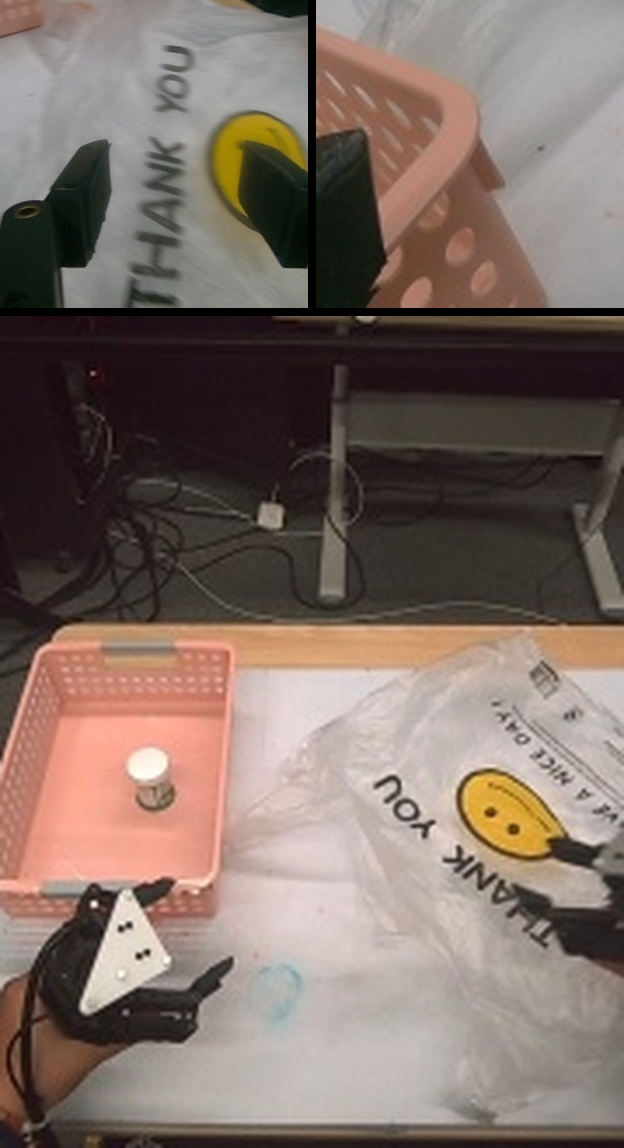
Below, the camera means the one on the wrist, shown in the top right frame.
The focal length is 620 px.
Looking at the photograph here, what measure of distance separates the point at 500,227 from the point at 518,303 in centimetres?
3.0

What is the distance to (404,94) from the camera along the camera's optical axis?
151 mm

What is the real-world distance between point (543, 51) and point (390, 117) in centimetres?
11.9

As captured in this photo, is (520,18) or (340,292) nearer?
(340,292)

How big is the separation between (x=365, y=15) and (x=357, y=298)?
0.903 feet

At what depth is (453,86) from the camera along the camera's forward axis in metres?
0.14

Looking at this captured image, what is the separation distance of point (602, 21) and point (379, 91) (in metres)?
0.14

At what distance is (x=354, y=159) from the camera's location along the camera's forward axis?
0.10 metres

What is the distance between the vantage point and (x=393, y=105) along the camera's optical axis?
162 millimetres

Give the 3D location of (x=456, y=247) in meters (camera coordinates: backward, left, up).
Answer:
(-0.144, 0.003, -0.022)

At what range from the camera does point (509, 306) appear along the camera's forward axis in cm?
17.0

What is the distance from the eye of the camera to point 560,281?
190 millimetres

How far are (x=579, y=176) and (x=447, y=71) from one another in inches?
3.89

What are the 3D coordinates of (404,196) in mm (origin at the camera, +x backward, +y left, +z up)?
(-120, 12, -8)

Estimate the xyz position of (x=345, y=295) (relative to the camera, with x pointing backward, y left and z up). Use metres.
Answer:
(-0.092, 0.018, -0.021)

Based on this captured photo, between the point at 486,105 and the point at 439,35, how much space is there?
0.07m

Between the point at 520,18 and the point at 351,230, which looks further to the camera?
the point at 520,18

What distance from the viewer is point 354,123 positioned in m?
0.20

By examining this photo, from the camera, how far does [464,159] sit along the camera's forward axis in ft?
0.40

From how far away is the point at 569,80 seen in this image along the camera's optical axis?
0.826ft
